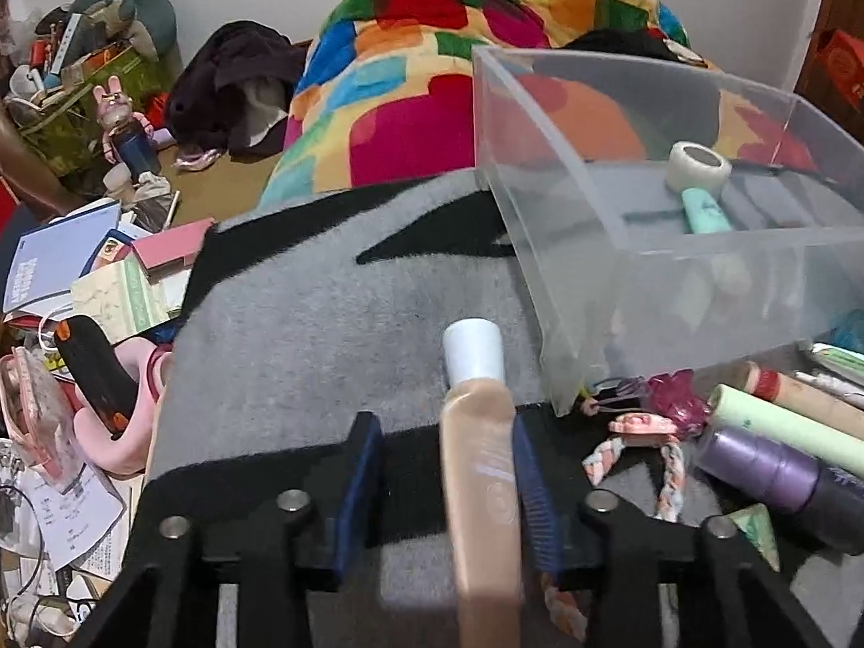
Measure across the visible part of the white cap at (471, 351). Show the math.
Actual span: about 1.9 cm
Endpoints: (444, 354), (502, 348)
Span in the image = sqrt((502 - 444)^2 + (354 - 348)^2) = 58 px
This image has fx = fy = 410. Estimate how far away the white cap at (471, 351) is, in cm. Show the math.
Distance = focal length * actual span / span in the image = 410 * 1.9 / 58 = 13.4 cm
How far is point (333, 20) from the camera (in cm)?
57.1
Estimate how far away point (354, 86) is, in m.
0.492
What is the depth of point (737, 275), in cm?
9.0
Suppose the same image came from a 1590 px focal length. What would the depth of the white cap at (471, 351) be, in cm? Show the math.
Distance = focal length * actual span / span in the image = 1590 * 1.9 / 58 = 52.1 cm
